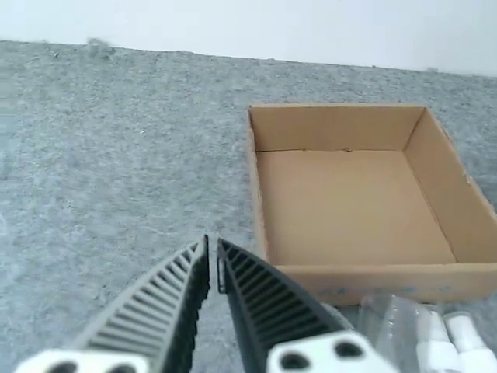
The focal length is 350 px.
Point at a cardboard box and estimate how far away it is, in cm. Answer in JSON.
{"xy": [435, 166], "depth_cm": 29.4}
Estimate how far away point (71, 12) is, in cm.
41.4
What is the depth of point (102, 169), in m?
0.318
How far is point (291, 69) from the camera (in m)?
0.432
